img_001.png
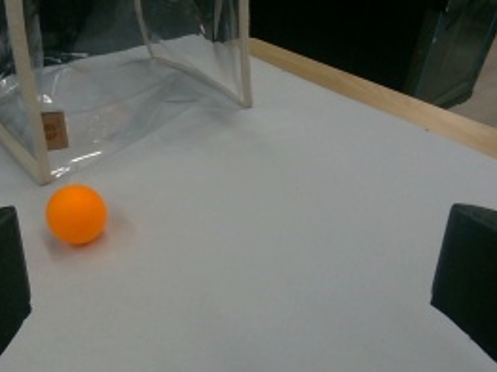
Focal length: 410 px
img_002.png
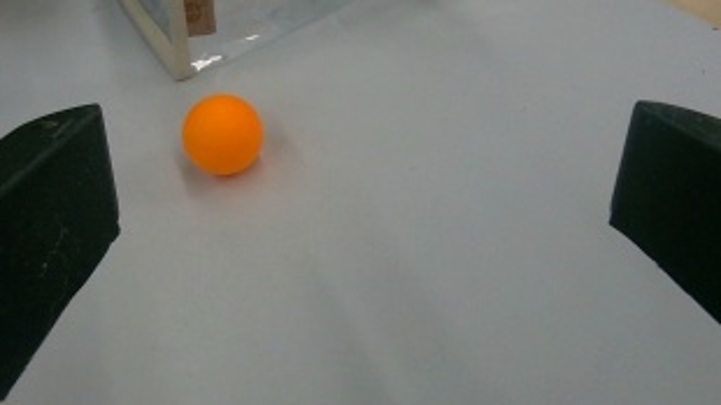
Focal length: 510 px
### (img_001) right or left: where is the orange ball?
Left

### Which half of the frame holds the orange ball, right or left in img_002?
Left

